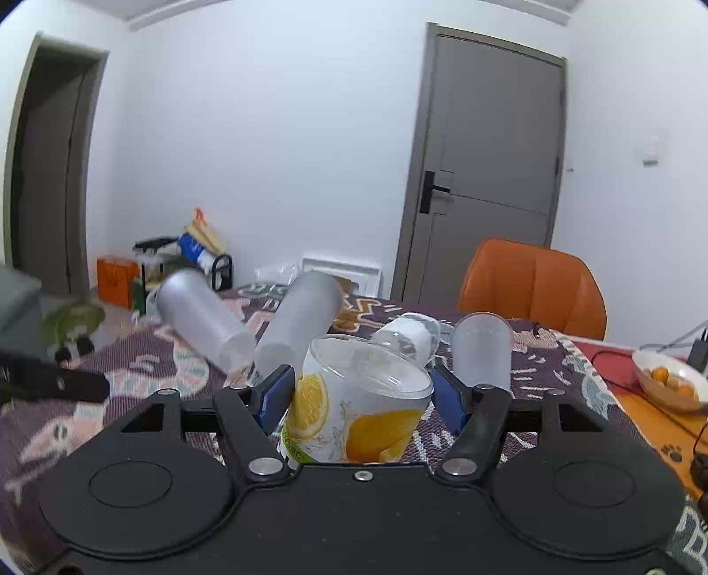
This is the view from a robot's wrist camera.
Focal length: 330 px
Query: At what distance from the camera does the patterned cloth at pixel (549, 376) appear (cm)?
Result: The camera is 41.3cm from the patterned cloth at pixel (549, 376).
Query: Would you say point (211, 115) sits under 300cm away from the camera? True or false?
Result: True.
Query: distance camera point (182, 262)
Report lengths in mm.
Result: Maybe 1822mm.
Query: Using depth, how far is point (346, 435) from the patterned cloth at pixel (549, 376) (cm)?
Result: That's roughly 41.6cm.
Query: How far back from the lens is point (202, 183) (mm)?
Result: Estimated at 1824mm.
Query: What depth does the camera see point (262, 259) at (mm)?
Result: The depth is 1918mm.
